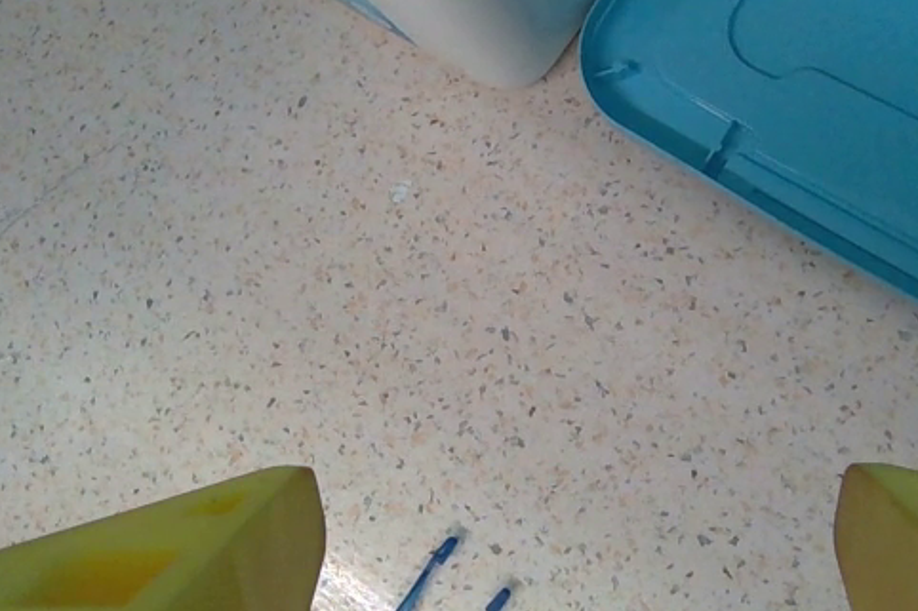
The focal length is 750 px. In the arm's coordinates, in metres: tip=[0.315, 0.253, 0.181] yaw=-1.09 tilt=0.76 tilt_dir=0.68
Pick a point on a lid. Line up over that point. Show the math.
Lid: at (888, 18)
Spot straight below the gripper: (670, 466)
Offset right in the image ≈ 0.086 m
Offset up in the image ≈ 0.155 m
Image right, in the arm's axes = (cos(yaw), sin(yaw)) = (cos(-1.09), sin(-1.09)) = (0.462, -0.887)
Image up, in the arm's axes = (-sin(yaw), cos(yaw)) = (0.887, 0.462)
Move = offset right × image right + offset up × image up = 0.086 × (0.462, -0.887) + 0.155 × (0.887, 0.462) = (0.177, -0.005) m
New position = tip + move = (0.315, 0.253) + (0.177, -0.005) = (0.492, 0.248) m
Length of the move = √(0.177² + (-0.005)²) = 0.177 m
Lined up to begin with (within 0.02 m)? 0.177 ≥ 0.02, so no
